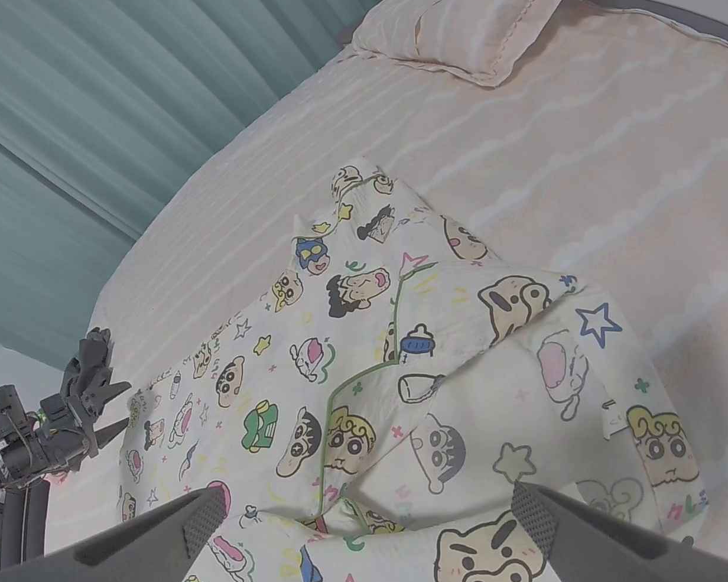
Estimate the camera's range to the surface at x=424, y=278. Round it.
Answer:
about 7 inches
Which one is less deep in the scene, the surface at x=127, y=409 or the surface at x=127, y=459?
Answer:
the surface at x=127, y=459
How far into the scene is the surface at x=607, y=435, counting from the camera? Round it.
Answer:
about 5 inches
So how far away from us is the surface at x=253, y=136 in this picture? Round it.
Answer:
about 35 inches
Say the depth of the surface at x=474, y=321. Round it.
Answer:
about 6 inches
what depth is the surface at x=514, y=301 at
Round it.
Answer:
about 6 inches
Give an estimate of the distance between the surface at x=424, y=278 and the surface at x=253, y=136. Round it.
Answer:
about 36 inches
